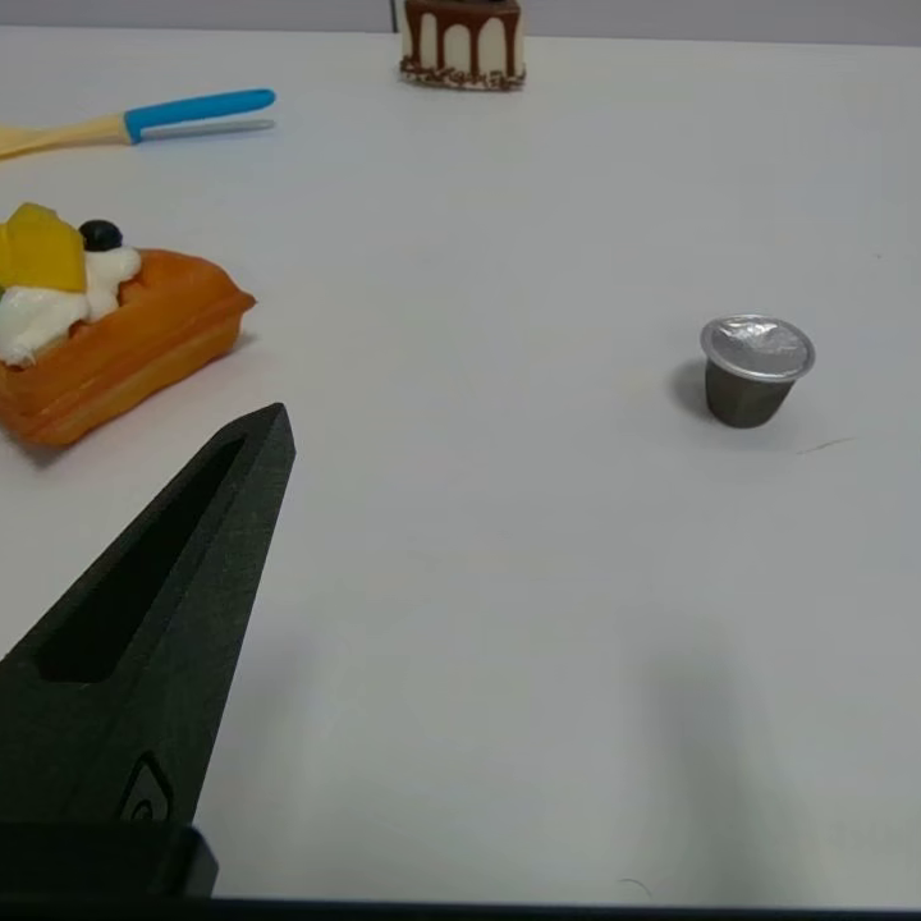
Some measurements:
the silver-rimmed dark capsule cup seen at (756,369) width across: 3.5 cm
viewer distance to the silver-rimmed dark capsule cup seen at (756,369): 26.9 cm
